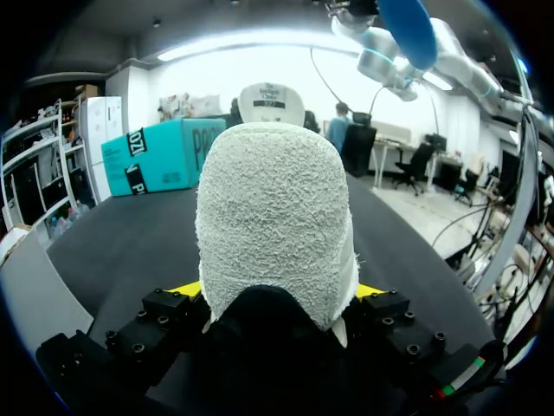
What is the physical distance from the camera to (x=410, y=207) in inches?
79.94

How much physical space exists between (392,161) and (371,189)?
103.0 cm

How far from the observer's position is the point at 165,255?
0.176 meters

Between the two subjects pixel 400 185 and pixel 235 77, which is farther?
pixel 400 185

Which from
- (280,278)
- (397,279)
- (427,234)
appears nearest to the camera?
(280,278)

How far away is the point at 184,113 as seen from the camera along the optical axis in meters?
2.635

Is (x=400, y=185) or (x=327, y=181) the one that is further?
(x=400, y=185)

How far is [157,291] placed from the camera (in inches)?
2.70

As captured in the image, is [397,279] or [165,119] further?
[165,119]

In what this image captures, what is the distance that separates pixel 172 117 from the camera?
264.7cm

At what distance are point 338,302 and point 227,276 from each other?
0.142 feet

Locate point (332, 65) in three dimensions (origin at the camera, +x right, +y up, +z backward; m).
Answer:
(0.975, 2.582, -2.331)

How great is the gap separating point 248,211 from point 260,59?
3.460m

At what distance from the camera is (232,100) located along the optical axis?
7.940 feet

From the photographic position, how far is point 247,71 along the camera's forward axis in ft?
7.865

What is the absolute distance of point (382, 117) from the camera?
269.0 centimetres

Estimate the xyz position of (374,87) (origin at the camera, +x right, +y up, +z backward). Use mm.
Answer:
(1799, 2324, -2442)

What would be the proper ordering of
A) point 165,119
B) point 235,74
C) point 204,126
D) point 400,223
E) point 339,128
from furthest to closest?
point 165,119
point 235,74
point 339,128
point 204,126
point 400,223

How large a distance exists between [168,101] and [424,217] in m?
4.522

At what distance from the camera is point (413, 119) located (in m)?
2.613

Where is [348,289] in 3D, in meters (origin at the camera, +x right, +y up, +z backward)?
(0.031, -0.033, -0.070)

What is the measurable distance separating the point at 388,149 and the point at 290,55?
7.965 feet

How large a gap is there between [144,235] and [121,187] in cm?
28.4
